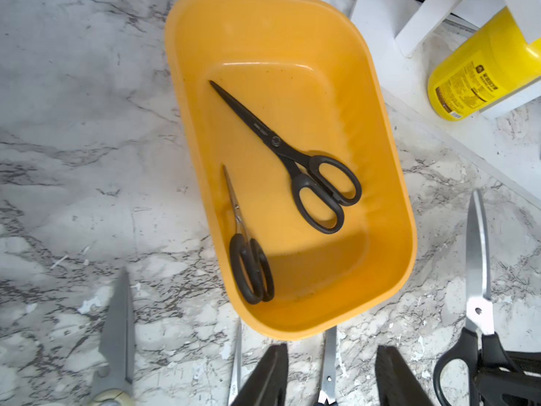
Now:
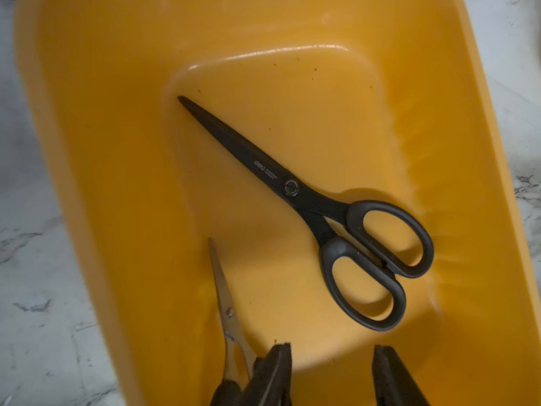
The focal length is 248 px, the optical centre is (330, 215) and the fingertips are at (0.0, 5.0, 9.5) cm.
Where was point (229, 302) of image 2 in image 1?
[236, 202]
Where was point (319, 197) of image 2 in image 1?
[292, 150]
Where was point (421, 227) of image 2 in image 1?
[354, 176]
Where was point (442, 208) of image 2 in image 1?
[365, 165]
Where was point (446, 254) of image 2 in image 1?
[367, 191]
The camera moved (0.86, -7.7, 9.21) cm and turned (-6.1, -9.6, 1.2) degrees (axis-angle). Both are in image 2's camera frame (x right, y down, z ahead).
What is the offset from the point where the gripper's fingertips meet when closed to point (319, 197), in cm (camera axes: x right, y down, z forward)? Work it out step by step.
In image 1: (292, 150)
Lens distortion: small, but non-square pixels can throw off triangulation
Depth by eye ≈ 15.0 cm
Right of the camera = (x - centre x) · depth / focal length = (319 - 330) · 15.0 / 248 = -0.7 cm
Down from the camera = (y - centre y) · depth / focal length = (197 - 215) · 15.0 / 248 = -1.1 cm
From the fingertips = (right, down, depth) - fingertips = (-0.7, -1.1, 15.0) - (0.0, 5.0, 9.5) = (-0.7, -6.1, 5.5) cm
Between the fingers? no
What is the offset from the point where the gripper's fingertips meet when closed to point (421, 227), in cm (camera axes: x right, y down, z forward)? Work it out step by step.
In image 1: (354, 176)
Lens distortion: small
With the camera's turn undone = (354, 176) rotated by (6.1, 9.6, -1.2) degrees = (397, 146)
Shift in y = 146 - 227 = -81 px
Pixels from centre = 146 - 215 = -69 px
Depth = (focal length · move down - pixels from centre · move ahead) / shift = (248 · (-7.7) - (-69) · 9.21) / (-81) = (-1909.6 - (-635.49)) / (-81) = -1274.11 / (-81) = 15.7 cm
Right of the camera = (x - centre x) · depth / focal length = (421 - 330) · 15.7 / 248 = 5.8 cm
Down from the camera = (y - centre y) · depth / focal length = (227 - 215) · 15.7 / 248 = 0.8 cm
From the fingertips = (right, down, depth) - fingertips = (5.8, 0.8, 15.7) - (0.0, 5.0, 9.5) = (5.8, -4.2, 6.2) cm
Between the fingers? no
